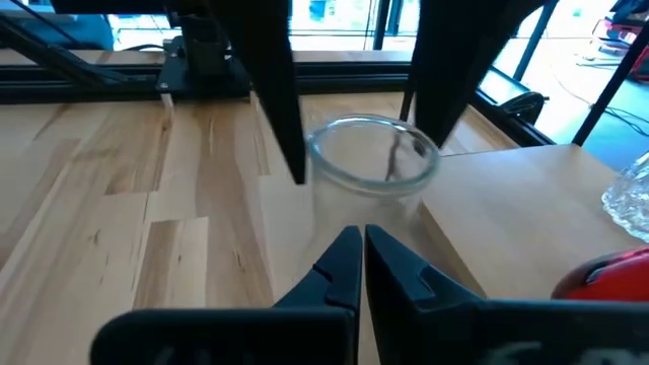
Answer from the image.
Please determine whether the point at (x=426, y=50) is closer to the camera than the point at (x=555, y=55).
Yes
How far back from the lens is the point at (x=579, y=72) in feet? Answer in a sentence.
From the lens, the point at (x=579, y=72) is about 10.7 feet away.
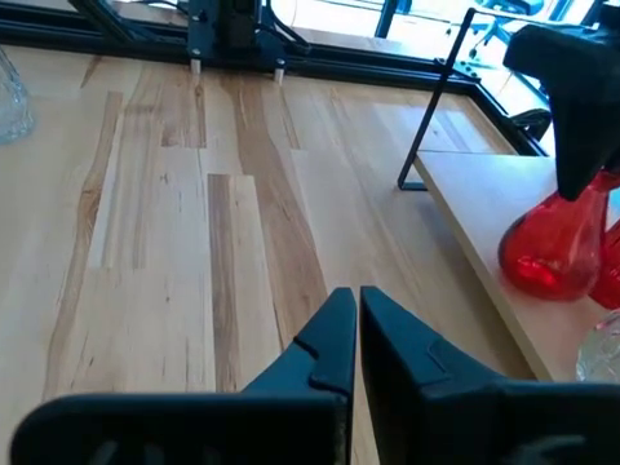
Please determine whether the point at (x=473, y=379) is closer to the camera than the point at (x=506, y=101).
Yes
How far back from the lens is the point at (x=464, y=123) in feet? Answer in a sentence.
From the lens, the point at (x=464, y=123) is about 1.9 feet away.
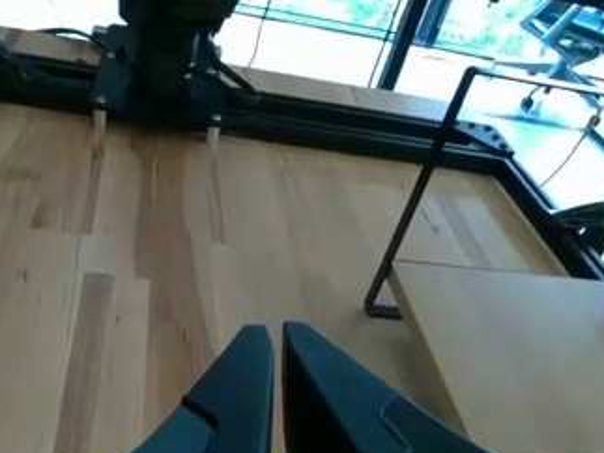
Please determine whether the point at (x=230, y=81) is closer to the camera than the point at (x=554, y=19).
Yes
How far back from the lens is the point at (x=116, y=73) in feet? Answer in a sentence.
From the lens, the point at (x=116, y=73) is about 1.9 feet away.
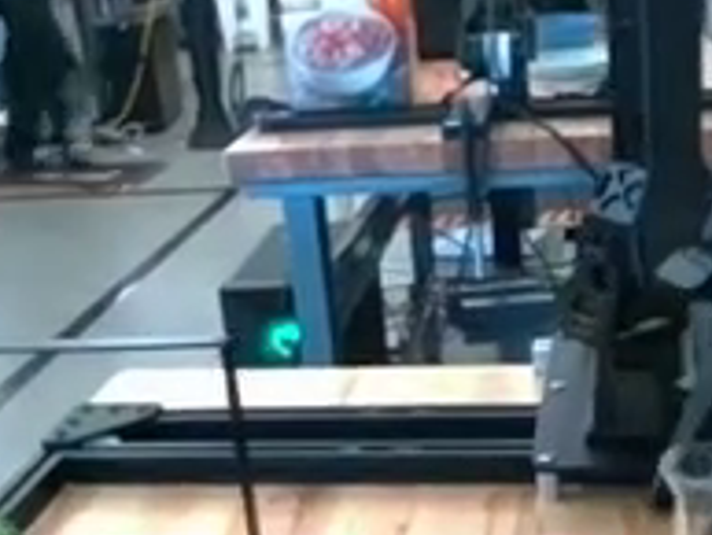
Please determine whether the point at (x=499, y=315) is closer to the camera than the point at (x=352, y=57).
No
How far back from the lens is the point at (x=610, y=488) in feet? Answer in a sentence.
From the lens, the point at (x=610, y=488) is about 2.3 feet away.
